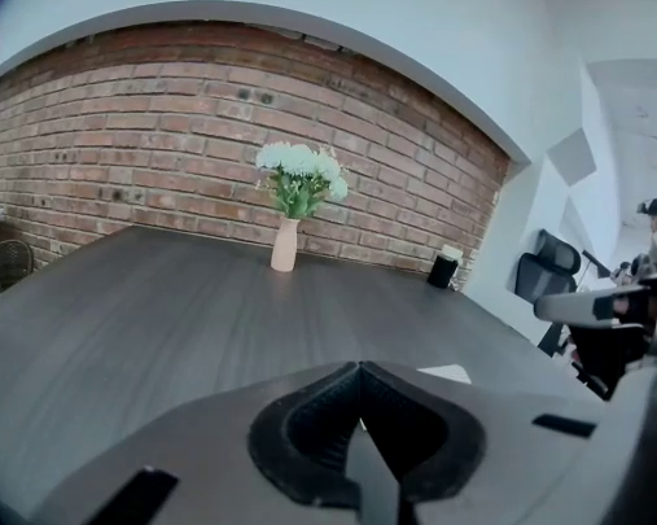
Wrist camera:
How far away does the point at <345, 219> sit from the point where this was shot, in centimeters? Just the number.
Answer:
64.7
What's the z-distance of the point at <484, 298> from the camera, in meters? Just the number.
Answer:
0.595
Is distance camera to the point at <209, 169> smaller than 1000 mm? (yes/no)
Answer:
yes
